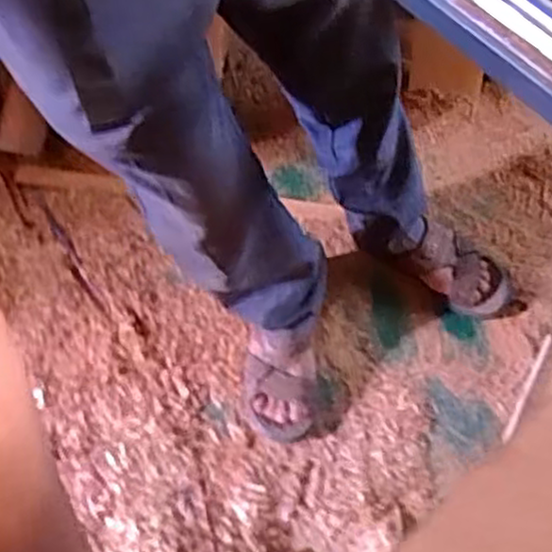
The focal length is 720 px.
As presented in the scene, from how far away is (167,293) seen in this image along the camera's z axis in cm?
118.8

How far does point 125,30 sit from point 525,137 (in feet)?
2.542

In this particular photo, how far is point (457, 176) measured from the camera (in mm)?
1160

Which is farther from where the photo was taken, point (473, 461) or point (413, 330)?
point (413, 330)

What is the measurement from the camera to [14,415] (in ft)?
1.352

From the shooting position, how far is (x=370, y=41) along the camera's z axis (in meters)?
0.755

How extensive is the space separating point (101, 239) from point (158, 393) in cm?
28.0

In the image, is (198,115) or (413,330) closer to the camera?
(198,115)

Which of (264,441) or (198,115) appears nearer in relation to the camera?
(198,115)

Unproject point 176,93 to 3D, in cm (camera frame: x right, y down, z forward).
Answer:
(-8.0, -15.5, 62.1)

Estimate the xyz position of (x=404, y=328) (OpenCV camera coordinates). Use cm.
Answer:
(19.3, 7.5, 107.9)

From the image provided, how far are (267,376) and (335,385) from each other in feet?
0.321

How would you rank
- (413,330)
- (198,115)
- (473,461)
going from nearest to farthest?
(198,115), (473,461), (413,330)

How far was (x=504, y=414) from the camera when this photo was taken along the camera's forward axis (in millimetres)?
991

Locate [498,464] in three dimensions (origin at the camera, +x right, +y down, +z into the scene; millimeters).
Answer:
(77, 64, 251)

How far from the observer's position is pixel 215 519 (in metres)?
1.030

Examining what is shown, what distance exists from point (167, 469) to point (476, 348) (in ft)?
1.478

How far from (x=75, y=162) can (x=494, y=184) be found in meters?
0.724

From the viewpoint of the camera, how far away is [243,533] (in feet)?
3.331

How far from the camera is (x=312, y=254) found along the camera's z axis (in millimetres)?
949

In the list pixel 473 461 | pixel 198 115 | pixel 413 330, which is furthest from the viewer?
pixel 413 330

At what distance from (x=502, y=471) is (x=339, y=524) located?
782 mm

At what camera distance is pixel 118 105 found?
591 mm
